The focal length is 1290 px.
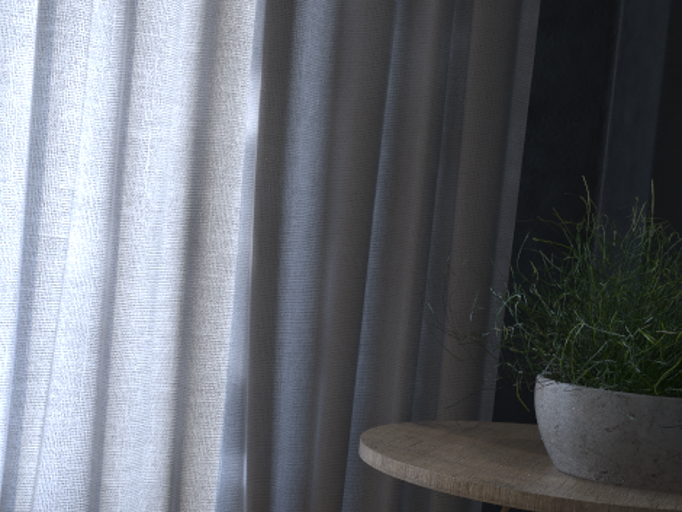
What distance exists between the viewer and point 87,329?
6.88 ft

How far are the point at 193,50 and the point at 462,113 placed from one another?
47 centimetres

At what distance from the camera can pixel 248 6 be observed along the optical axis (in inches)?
82.5

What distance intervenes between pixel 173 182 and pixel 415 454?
79 centimetres

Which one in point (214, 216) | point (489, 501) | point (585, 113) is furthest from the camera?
point (585, 113)

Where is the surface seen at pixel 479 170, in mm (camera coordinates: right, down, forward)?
(237, -146, 2208)

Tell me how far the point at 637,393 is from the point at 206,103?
914 millimetres

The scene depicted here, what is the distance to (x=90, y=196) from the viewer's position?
209cm

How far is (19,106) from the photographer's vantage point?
2048mm

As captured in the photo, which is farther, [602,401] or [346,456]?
[346,456]

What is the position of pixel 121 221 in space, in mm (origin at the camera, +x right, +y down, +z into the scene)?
(-348, -54, 2060)

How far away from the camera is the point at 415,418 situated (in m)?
2.26

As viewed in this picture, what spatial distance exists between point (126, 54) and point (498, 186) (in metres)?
0.66

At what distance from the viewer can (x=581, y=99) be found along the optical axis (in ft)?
8.16

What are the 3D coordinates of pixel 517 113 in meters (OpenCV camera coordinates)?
(0.31, -0.25, 2.28)

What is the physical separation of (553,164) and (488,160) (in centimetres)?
31

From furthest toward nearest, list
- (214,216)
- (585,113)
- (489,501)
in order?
(585,113) > (214,216) > (489,501)

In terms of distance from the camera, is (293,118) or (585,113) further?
(585,113)

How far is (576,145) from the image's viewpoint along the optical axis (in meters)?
2.49

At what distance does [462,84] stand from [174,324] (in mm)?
645

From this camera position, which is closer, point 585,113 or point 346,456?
point 346,456

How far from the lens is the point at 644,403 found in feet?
4.59

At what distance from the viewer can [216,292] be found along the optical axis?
2097 millimetres
